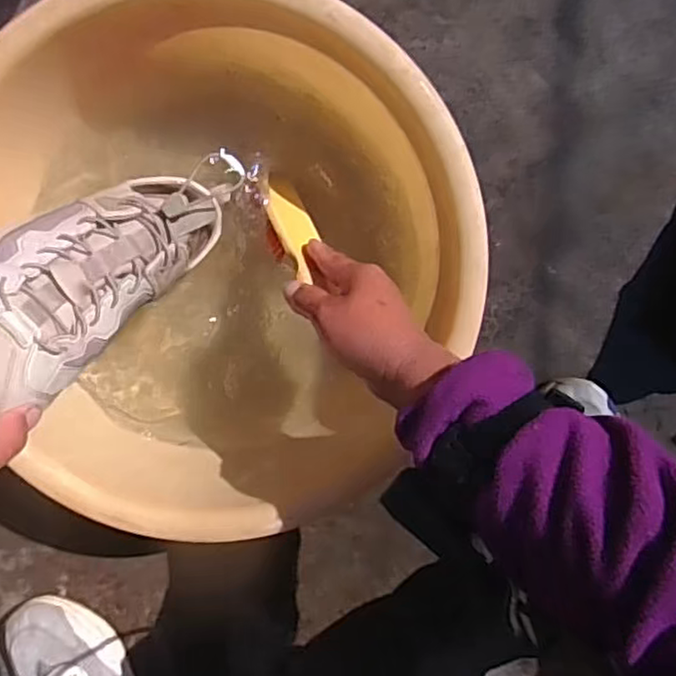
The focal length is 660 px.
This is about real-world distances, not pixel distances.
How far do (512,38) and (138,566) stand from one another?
61.1 cm

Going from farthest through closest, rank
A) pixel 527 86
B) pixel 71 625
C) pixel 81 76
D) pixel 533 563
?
pixel 71 625
pixel 527 86
pixel 81 76
pixel 533 563

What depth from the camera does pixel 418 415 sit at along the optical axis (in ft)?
1.188

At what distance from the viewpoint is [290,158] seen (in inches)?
22.04

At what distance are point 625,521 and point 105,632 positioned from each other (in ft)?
1.790

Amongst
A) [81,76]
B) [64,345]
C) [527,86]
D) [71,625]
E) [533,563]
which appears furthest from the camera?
[71,625]

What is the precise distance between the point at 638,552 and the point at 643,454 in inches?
1.91

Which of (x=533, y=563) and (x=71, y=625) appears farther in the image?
(x=71, y=625)

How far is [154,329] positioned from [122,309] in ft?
0.606

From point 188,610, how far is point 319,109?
502mm

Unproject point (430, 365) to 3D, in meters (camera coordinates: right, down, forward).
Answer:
(0.053, 0.016, 0.382)

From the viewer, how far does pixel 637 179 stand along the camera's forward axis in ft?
1.935

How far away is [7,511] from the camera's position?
0.657 meters

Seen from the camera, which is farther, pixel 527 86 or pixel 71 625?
pixel 71 625

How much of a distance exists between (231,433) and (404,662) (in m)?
0.298

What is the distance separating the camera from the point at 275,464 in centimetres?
54.6

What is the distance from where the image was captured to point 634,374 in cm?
64.5

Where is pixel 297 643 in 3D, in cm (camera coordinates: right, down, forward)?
(-4.1, 30.6, 67.4)

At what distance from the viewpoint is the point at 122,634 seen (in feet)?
2.183

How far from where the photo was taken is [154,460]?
1.799 ft

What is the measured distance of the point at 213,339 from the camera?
0.573 m

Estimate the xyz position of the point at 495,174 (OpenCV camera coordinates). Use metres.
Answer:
(0.142, -0.148, 0.588)

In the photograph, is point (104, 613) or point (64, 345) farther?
point (104, 613)
